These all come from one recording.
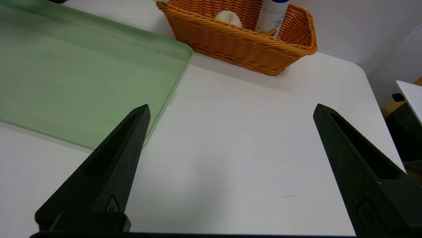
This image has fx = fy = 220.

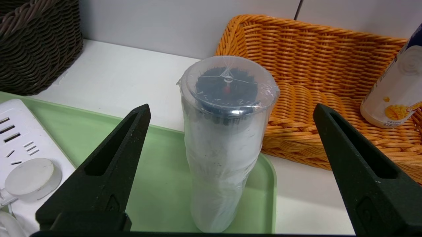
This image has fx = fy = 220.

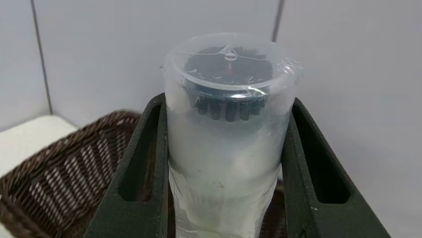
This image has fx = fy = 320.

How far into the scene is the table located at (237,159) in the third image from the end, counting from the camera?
299 mm.

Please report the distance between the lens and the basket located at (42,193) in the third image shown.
339 mm.

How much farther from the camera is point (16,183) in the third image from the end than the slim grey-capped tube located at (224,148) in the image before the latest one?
132 mm.

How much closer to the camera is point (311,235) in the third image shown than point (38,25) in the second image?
169 mm.

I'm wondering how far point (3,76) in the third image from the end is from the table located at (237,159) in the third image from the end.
351 mm.

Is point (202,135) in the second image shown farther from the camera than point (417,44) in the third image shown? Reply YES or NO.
NO.

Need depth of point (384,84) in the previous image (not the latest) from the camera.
236 mm.

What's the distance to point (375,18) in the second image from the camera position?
263 mm.

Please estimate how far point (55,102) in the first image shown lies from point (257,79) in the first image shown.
338 mm.

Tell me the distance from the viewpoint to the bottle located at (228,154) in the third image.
105 mm.

